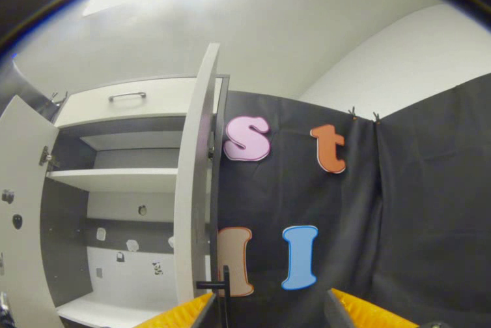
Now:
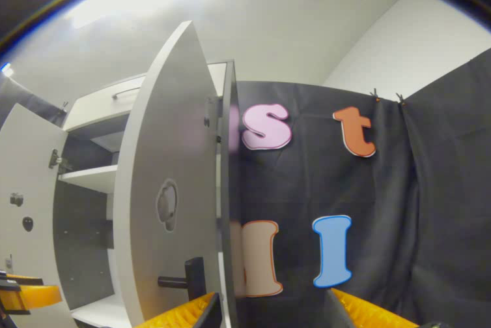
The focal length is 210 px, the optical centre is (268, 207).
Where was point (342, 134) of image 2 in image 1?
[317, 151]
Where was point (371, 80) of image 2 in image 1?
[348, 98]
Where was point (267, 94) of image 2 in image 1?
[251, 107]
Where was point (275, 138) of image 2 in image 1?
[254, 150]
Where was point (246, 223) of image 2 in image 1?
[222, 229]
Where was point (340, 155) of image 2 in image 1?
[312, 170]
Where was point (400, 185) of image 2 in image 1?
[366, 200]
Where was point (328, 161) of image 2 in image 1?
[301, 175]
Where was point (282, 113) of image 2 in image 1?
[264, 126]
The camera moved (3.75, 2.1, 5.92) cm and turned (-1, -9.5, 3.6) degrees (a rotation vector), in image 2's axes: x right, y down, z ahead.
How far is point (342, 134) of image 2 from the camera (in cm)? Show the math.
In image 1: (317, 151)
Lens distortion: too large to triangulate
Estimated depth ≈ 77.7 cm
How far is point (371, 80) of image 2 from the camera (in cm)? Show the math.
In image 1: (348, 98)
Lens distortion: too large to triangulate
Estimated depth ≈ 116.5 cm
